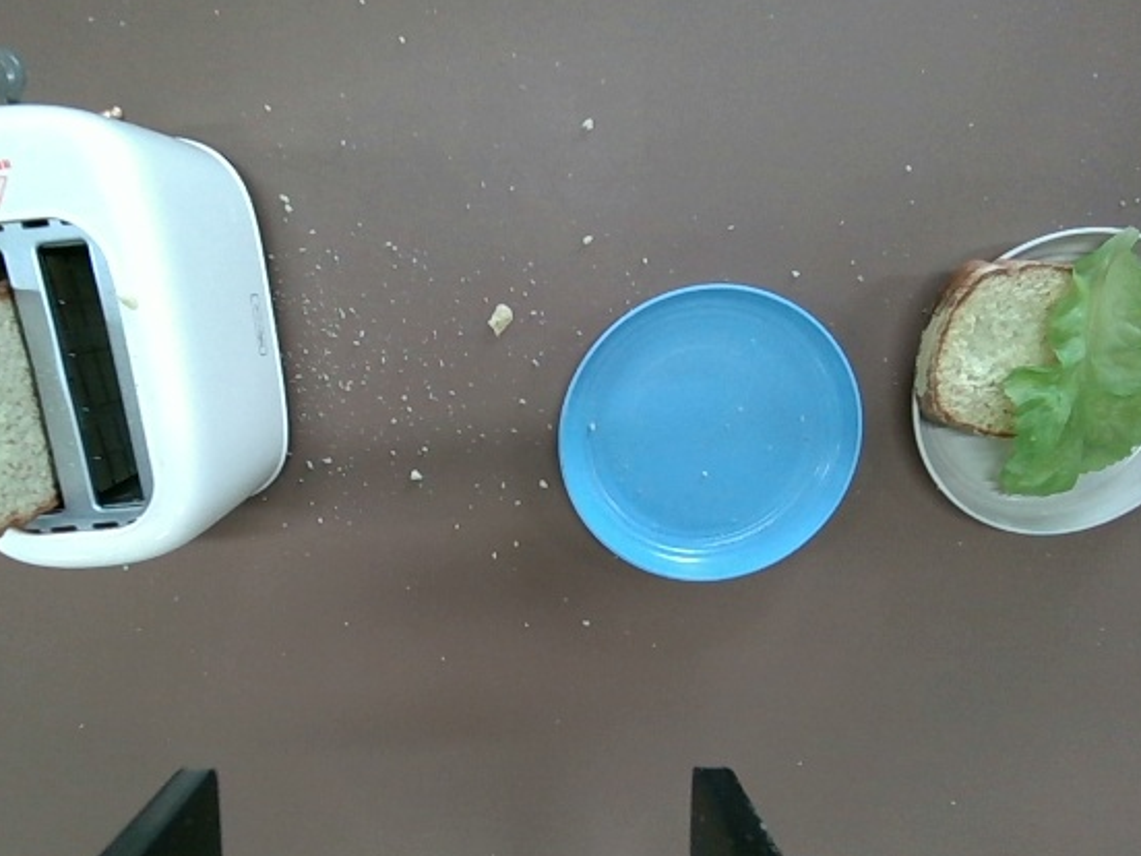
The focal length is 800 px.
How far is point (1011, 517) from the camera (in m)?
0.543
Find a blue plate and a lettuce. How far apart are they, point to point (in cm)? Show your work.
Blue plate: at (712, 412), depth ≈ 53.6 cm
Lettuce: at (1092, 406), depth ≈ 48.5 cm
Difference in the image plane ≈ 22.1 cm
Depth difference = 53.6 - 48.5 = 5.1 cm
Distance = sqrt(difference in the image plane^2 + depth difference^2) = sqrt(22.1^2 + 5.1^2) = 22.7 cm
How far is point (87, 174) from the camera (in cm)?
35.7
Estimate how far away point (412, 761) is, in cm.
61.8
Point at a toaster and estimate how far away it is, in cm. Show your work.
Position in the image: (118, 226)
Edges: (44, 106), (143, 558)
Size in pixels = sqrt((143 - 44)^2 + (558 - 106)^2) = 463 px
Real size ≈ 21.4 cm
Distance = focal length * real size / size in pixels = 800 * 21.4 / 463 = 37.0 cm
